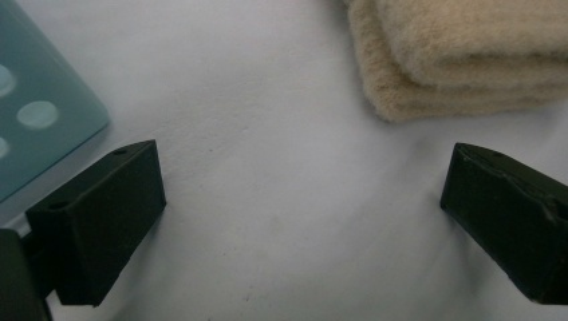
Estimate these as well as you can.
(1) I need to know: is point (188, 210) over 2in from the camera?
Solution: yes
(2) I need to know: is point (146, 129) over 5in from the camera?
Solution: no
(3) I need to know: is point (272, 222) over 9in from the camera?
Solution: no
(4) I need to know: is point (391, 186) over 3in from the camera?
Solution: yes
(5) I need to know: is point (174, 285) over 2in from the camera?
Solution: yes
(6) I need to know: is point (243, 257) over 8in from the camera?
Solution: no
